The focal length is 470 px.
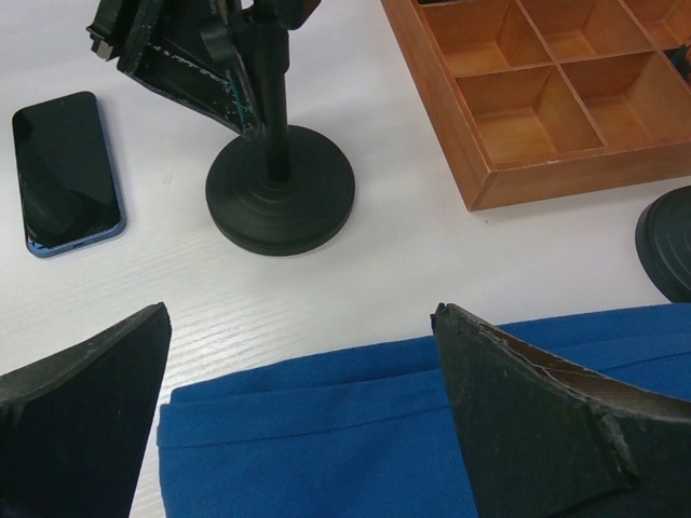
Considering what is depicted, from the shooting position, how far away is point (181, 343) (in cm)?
29.8

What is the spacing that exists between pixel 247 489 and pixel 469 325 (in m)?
0.17

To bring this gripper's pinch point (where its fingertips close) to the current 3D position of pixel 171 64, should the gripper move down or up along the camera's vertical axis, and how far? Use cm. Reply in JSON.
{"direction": "up", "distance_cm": 12.8}

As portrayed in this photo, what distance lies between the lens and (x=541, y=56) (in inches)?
15.06

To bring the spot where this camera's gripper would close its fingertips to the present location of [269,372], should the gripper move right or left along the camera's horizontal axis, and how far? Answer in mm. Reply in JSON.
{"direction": "left", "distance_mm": 29}

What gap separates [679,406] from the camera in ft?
0.24

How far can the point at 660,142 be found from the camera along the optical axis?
0.34 m

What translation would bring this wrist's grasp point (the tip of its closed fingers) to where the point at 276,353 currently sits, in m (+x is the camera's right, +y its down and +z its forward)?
(-0.031, 0.044, 0.151)

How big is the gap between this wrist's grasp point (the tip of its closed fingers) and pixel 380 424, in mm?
140

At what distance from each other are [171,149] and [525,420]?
35.1cm

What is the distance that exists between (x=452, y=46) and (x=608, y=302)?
258mm

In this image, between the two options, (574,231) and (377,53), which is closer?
(574,231)

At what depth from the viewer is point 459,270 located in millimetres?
337

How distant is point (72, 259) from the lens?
319 mm

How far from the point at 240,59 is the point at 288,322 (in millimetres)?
163

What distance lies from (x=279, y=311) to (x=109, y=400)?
0.21m

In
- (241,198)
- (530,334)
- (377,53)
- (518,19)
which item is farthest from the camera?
(377,53)

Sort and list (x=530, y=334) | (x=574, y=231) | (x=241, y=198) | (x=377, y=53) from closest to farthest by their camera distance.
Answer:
(x=530, y=334) → (x=241, y=198) → (x=574, y=231) → (x=377, y=53)

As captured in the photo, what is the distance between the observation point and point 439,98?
37.4 centimetres

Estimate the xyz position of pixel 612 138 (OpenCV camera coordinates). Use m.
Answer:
(0.217, -0.098, 0.399)

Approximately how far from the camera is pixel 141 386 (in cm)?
12.0

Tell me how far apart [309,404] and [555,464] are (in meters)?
0.19

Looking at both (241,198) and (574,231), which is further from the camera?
(574,231)

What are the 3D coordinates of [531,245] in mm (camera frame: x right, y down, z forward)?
(134, -10, 350)

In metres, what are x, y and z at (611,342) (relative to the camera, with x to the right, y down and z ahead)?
(0.152, 0.048, 0.280)

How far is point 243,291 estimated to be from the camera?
31.8cm

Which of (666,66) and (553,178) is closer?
(553,178)
